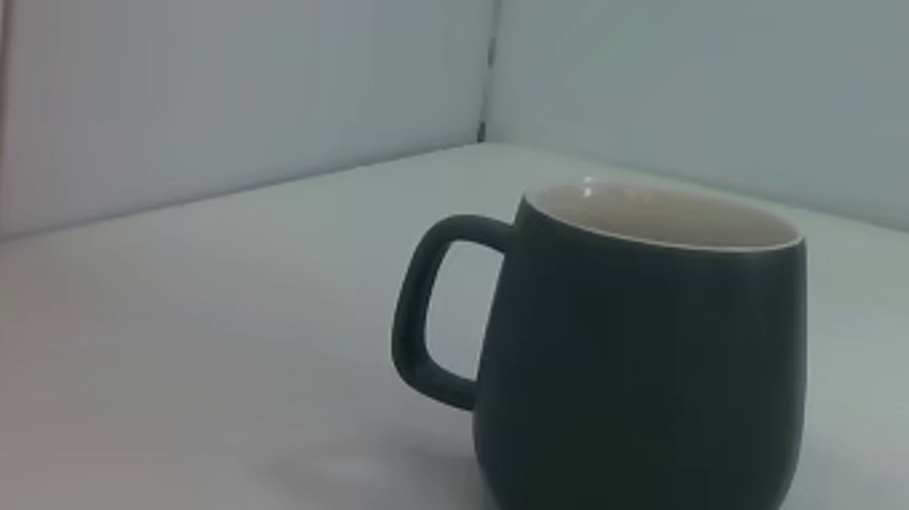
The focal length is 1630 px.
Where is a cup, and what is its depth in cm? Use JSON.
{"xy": [631, 395], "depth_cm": 43.2}
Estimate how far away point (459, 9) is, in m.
0.95
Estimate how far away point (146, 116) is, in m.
0.73
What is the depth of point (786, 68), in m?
0.91
